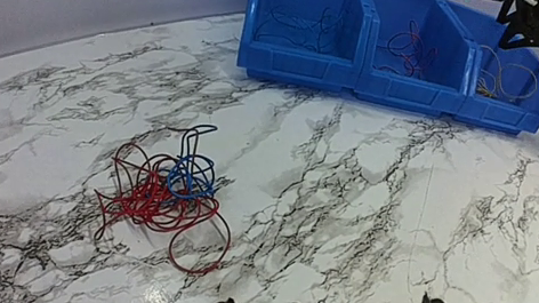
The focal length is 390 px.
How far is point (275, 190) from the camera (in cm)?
36.5
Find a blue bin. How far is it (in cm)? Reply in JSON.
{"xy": [310, 15], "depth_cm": 65.9}
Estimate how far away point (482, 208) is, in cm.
41.8
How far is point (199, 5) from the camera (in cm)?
60.9
